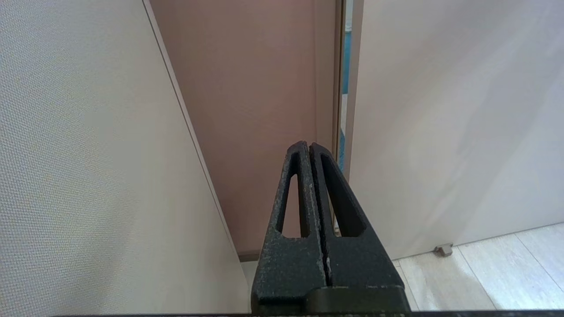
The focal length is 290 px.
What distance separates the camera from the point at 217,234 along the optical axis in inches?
23.41

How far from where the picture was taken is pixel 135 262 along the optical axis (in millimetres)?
278

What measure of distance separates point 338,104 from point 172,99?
1.031ft

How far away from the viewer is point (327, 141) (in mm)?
667

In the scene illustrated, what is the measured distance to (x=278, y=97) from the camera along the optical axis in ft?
1.909

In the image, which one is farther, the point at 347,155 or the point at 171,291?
the point at 347,155

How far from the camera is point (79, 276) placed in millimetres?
205

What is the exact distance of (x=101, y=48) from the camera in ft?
0.870

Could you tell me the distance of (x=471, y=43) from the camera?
0.450m

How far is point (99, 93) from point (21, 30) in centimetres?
7.4

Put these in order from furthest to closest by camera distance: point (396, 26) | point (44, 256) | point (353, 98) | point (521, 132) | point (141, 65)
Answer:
point (521, 132) → point (353, 98) → point (396, 26) → point (141, 65) → point (44, 256)

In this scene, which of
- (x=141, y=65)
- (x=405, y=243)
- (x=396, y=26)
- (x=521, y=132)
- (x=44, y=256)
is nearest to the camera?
(x=44, y=256)

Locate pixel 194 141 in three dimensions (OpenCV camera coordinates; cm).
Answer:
(-16.1, -3.5, 53.1)

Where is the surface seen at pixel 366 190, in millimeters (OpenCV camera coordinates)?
(188, 70, 655)

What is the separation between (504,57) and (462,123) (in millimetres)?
130

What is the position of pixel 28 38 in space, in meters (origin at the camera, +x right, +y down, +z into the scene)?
(-0.165, -0.079, 0.188)

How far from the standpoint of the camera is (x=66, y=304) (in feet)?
0.624

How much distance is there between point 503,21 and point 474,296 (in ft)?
2.310

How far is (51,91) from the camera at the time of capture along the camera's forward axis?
201mm

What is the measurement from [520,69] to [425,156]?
8.42 inches

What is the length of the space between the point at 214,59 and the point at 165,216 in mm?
298

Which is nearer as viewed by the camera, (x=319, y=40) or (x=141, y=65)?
(x=141, y=65)
